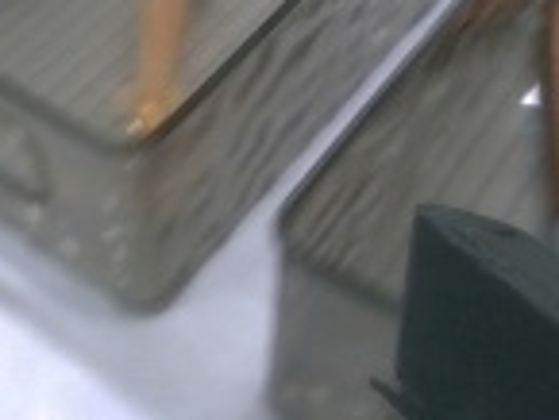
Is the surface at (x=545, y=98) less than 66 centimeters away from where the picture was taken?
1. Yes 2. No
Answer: 1
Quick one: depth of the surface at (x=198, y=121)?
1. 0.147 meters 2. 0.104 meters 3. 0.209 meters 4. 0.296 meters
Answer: 3
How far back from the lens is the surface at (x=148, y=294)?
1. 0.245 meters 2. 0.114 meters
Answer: 1
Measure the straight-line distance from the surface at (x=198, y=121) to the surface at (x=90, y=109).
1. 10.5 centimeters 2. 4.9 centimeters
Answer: 1
